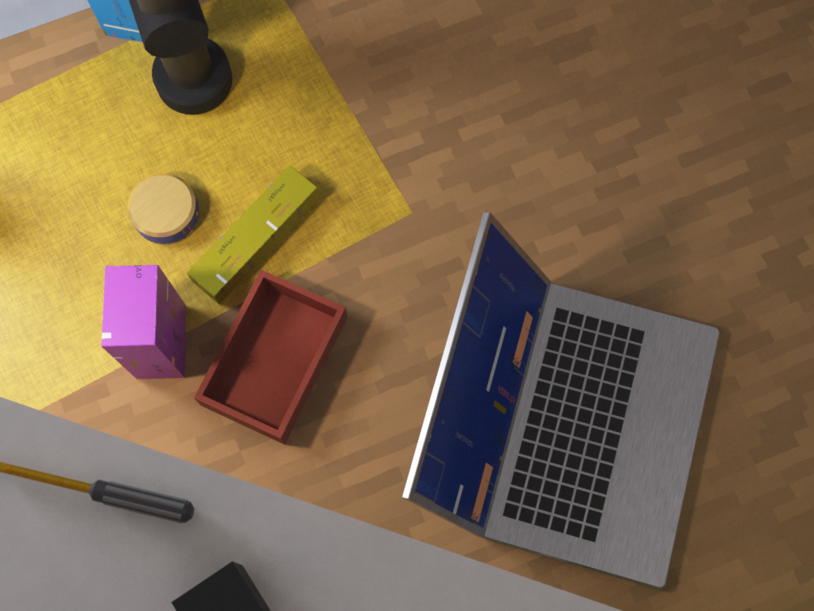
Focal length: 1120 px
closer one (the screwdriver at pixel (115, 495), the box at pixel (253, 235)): screwdriver
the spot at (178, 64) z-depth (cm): 138
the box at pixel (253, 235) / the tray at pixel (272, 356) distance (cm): 15
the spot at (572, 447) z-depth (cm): 134
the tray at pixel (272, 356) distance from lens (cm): 138
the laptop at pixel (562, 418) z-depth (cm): 135
